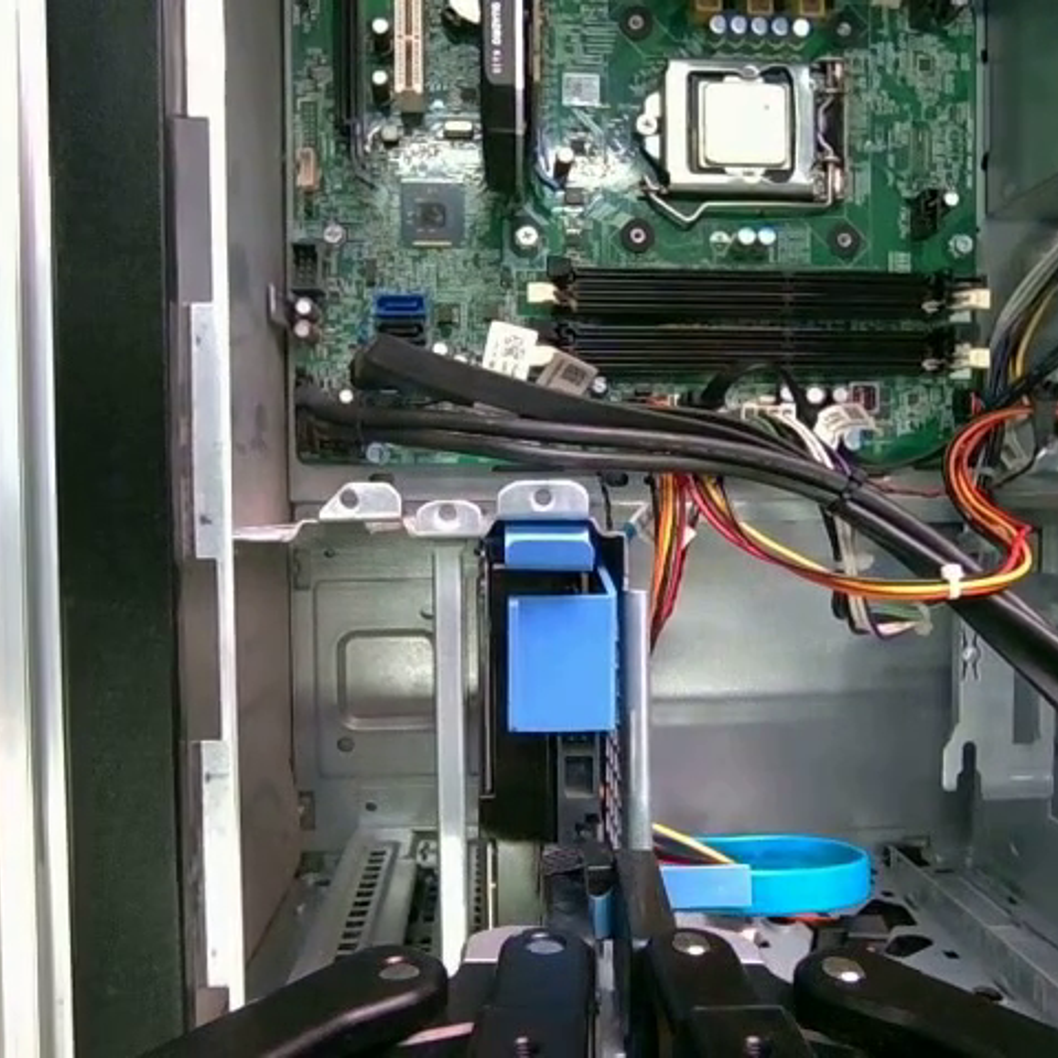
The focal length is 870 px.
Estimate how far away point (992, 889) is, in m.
0.31
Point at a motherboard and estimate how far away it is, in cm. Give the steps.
Pixel: (653, 199)
Edges: (292, 230), (975, 230)
Apparent size = 975 - 292 = 683 px
True size ≈ 24.6 cm
Distance = focal length · true size / apparent size = 870 · 24.6 / 683 = 31.3 cm
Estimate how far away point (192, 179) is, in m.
0.15
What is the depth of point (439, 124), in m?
0.30
